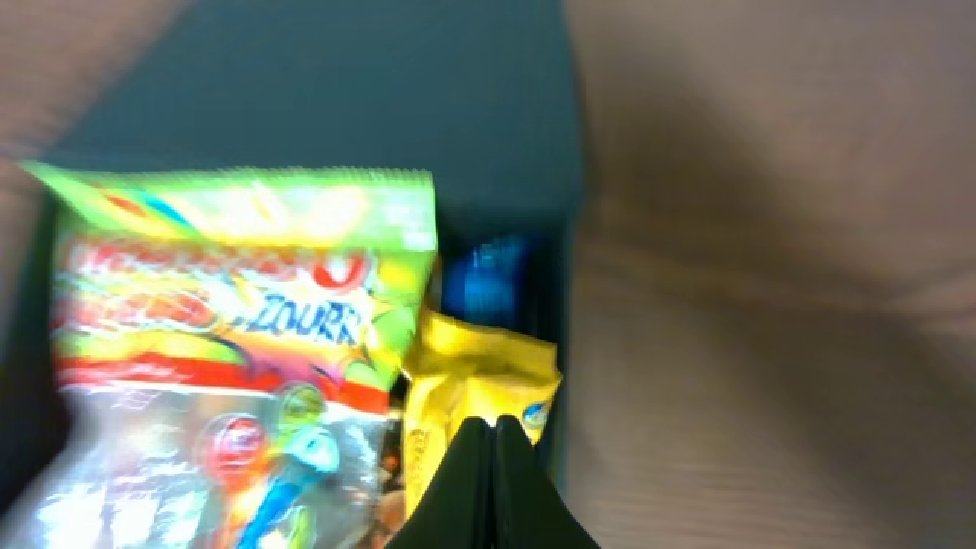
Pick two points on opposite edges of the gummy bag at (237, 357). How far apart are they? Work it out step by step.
True size ≈ 12.5 cm
Opposite edges: (55, 355), (400, 360)
Size in pixels = √((400 - 55)² + (360 - 355)²) = 345 px
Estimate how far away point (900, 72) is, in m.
0.280
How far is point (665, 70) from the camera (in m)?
0.278
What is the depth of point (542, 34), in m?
0.278
